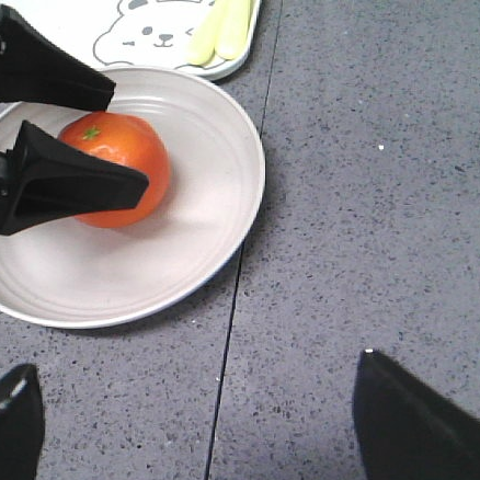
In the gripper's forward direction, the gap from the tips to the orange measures 0.196 metres.
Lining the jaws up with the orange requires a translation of 0.043 metres to the left and 0.026 metres up.
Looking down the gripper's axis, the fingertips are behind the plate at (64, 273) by 0.196 metres.
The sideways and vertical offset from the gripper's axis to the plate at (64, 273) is 0.079 metres to the left and 0.053 metres down.
